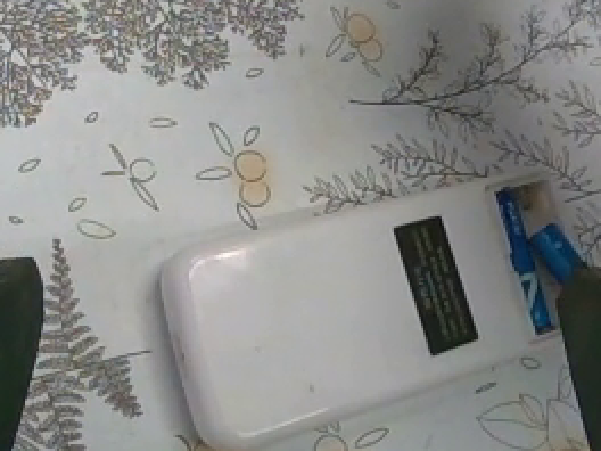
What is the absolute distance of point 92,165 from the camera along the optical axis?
0.777 feet

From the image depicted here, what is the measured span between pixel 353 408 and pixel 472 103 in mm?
113

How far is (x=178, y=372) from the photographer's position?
0.774 ft

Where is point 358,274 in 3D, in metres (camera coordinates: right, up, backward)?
(0.016, -0.013, -0.242)

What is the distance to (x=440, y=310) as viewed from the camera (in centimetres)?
25.1

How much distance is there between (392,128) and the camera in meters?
0.28

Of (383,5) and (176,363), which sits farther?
(383,5)

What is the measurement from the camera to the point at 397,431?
259 mm

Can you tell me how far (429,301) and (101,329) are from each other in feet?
0.29

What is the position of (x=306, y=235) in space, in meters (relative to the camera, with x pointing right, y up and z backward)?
(0.002, -0.003, -0.239)

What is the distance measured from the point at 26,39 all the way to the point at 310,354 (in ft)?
0.37

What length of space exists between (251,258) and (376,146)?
6.4 cm

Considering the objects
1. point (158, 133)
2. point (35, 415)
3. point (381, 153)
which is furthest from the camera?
point (381, 153)

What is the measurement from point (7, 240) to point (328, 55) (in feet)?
0.36

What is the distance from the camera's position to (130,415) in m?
0.23

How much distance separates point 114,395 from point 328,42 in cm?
12.3

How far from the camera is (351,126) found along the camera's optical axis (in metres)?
0.27

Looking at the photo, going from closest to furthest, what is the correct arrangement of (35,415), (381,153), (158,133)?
(35,415), (158,133), (381,153)

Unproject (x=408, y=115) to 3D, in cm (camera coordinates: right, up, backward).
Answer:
(3.4, 3.5, -28.1)

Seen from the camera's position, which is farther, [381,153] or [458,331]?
[381,153]

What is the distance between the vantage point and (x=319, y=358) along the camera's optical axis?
233mm

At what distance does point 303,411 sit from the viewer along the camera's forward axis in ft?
0.75

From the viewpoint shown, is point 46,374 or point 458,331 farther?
point 458,331
